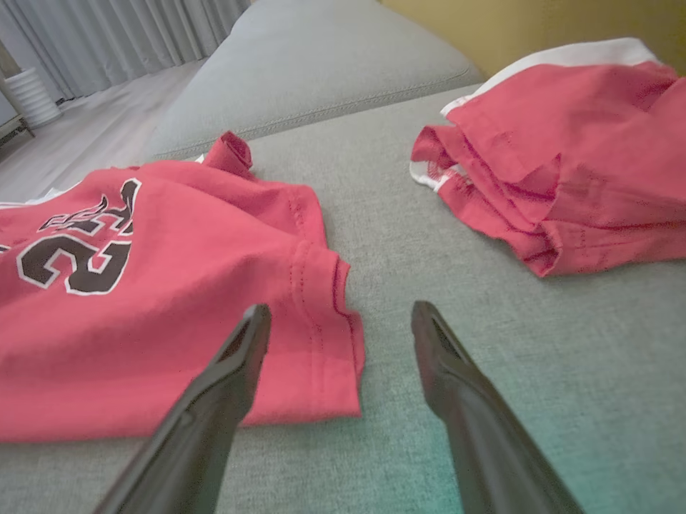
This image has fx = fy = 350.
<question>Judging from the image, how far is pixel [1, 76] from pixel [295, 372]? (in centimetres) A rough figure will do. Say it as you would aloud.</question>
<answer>Three hundred thirty-four centimetres.</answer>
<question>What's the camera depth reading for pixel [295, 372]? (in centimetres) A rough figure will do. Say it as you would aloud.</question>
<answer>Fourteen centimetres.</answer>
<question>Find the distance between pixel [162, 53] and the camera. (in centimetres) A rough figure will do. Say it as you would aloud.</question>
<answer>Three hundred eighteen centimetres.</answer>
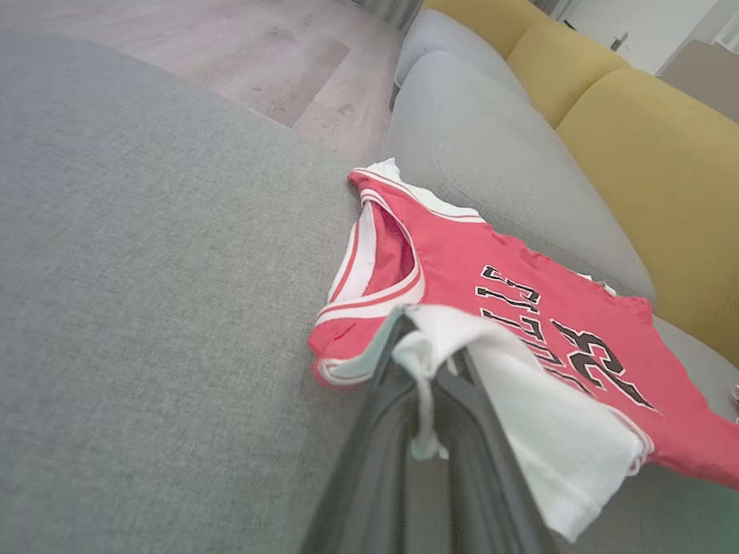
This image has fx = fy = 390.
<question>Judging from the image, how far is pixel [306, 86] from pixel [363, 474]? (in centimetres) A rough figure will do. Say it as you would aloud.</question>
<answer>One hundred sixty-two centimetres.</answer>
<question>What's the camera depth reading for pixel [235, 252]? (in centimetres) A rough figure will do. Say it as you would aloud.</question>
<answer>Twenty-four centimetres.</answer>
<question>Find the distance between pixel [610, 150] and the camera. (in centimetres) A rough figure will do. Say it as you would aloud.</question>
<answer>One hundred fourteen centimetres.</answer>
